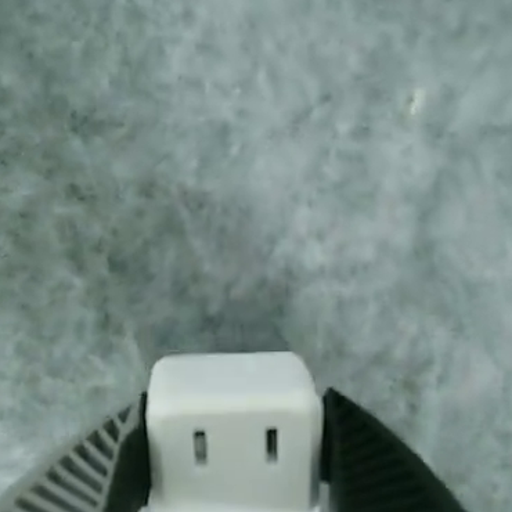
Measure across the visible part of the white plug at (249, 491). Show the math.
Real size ≈ 3.0 cm
Endpoints: (151, 494), (317, 489)
Size in the image = √((317 - 151)² + (494 - 489)²) = 166 px
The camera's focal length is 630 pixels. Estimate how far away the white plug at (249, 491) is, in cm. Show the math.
Distance = focal length × real size / size in the image = 630 × 3.0 / 166 = 11.4 cm
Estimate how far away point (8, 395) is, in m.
0.139
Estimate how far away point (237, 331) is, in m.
0.132
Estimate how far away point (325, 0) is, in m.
0.104
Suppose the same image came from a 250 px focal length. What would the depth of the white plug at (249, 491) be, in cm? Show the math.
Distance = focal length × real size / size in the image = 250 × 3.0 / 166 = 4.5 cm
